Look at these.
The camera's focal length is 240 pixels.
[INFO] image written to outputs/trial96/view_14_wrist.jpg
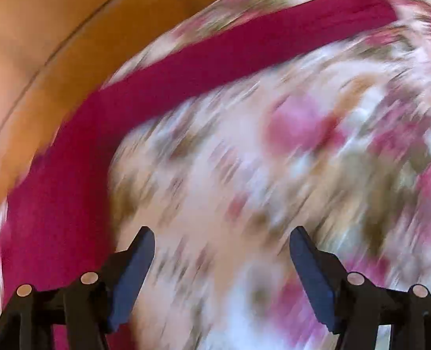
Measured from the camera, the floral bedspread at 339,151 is 149 millimeters away.
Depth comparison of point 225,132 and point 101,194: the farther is point 101,194.
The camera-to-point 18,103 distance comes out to 472 millimeters.
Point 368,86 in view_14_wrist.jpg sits 159 millimeters from the camera.
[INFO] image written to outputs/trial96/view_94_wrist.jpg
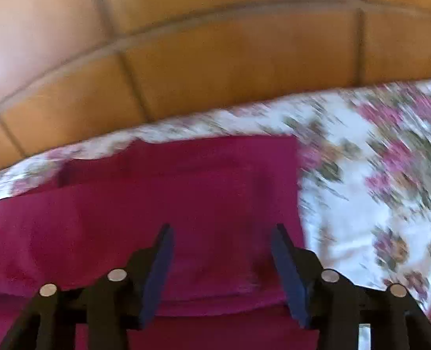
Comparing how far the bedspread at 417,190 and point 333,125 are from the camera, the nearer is the bedspread at 417,190.
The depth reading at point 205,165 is 230 millimeters.
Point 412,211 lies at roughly 170 millimeters from the camera.
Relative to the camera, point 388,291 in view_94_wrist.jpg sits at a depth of 63 millimeters.
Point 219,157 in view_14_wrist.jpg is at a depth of 200 millimeters.
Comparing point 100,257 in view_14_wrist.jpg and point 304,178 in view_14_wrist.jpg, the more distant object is point 100,257 in view_14_wrist.jpg.
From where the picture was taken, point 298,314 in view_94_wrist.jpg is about 72 millimeters away.
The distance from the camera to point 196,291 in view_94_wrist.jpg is 159 millimeters.
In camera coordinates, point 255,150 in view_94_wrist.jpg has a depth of 225 millimeters.
